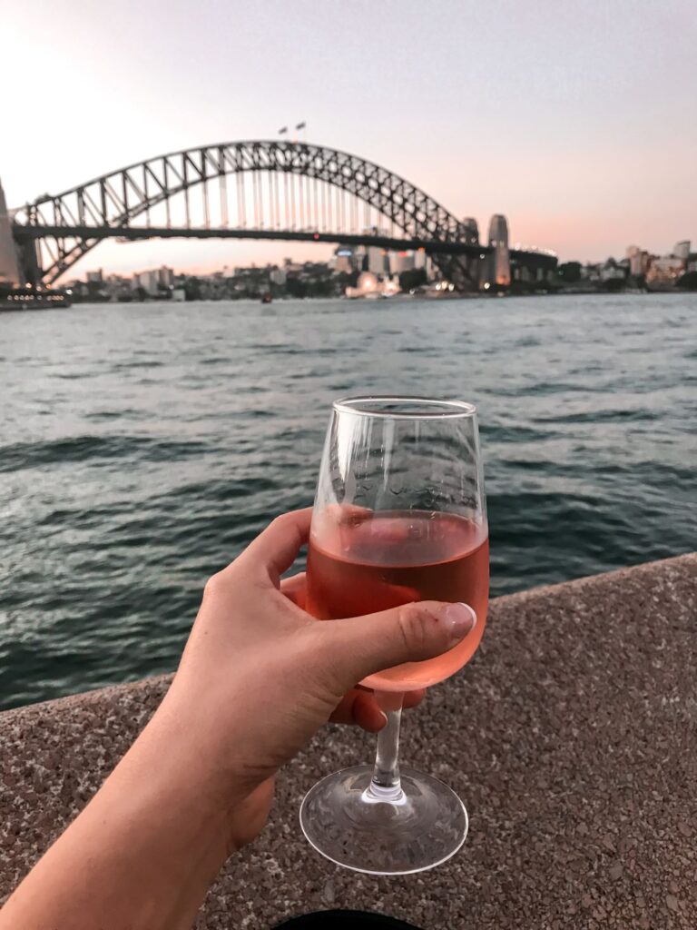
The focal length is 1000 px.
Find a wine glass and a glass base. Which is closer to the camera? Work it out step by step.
Wine glass: pixel (386, 565), depth ≈ 34.0 cm
Glass base: pixel (384, 821), depth ≈ 42.9 cm
Depths: 34.0 < 42.9
Answer: wine glass
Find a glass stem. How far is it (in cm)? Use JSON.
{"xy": [387, 750], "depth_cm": 41.3}
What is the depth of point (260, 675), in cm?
33.2
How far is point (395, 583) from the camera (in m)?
0.339
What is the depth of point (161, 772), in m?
0.323
